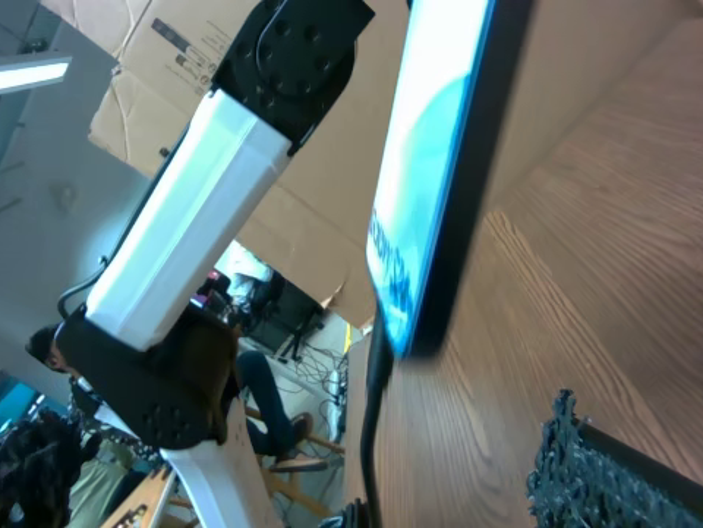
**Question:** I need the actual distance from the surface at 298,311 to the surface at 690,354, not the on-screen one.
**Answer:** 358.4 centimetres

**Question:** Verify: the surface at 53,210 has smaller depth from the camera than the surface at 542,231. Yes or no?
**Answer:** no

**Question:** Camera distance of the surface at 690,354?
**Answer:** 41.7 centimetres

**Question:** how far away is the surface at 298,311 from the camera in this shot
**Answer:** 391.1 centimetres

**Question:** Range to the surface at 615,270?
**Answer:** 54.2 centimetres

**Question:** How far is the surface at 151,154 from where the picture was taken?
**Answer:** 85.6 centimetres

